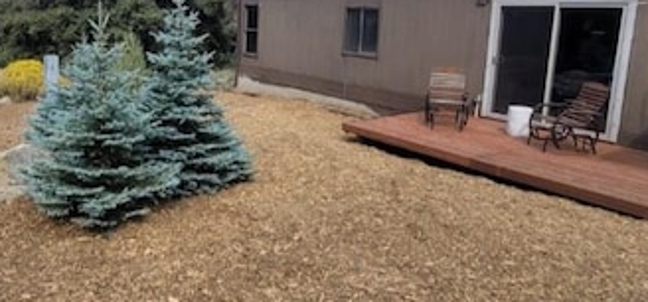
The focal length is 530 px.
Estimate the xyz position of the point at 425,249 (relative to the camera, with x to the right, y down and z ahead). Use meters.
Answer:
(0.62, 0.63, 3.76)

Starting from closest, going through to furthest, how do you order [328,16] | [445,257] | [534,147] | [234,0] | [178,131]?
[445,257] < [178,131] < [534,147] < [328,16] < [234,0]

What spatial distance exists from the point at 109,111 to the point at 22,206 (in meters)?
1.28

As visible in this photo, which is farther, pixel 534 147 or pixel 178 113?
pixel 534 147

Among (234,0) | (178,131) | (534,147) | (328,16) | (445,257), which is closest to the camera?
(445,257)

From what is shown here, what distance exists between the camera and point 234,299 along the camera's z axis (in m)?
2.93

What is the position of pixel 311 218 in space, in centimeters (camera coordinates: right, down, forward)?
(-13, 49, 411)

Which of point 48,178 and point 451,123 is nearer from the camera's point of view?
point 48,178

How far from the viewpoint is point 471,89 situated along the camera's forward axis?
817 centimetres

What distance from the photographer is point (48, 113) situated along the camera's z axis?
3987 mm

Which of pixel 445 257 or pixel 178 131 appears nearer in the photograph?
pixel 445 257

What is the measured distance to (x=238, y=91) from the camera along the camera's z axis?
12.3 meters

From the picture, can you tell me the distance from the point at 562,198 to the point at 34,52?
17.4 m

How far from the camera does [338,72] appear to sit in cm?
1010

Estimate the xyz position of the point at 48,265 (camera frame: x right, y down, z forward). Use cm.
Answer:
(-175, 74, 317)

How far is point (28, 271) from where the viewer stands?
10.1 feet

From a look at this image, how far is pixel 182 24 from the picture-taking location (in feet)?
13.7

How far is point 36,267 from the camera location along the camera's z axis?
3.14 meters

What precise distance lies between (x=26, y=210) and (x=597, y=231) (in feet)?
14.2

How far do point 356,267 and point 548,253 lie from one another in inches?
51.4

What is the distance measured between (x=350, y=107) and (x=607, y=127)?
403 centimetres

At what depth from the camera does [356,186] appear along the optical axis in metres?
4.95

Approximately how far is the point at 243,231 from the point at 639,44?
5.19 metres
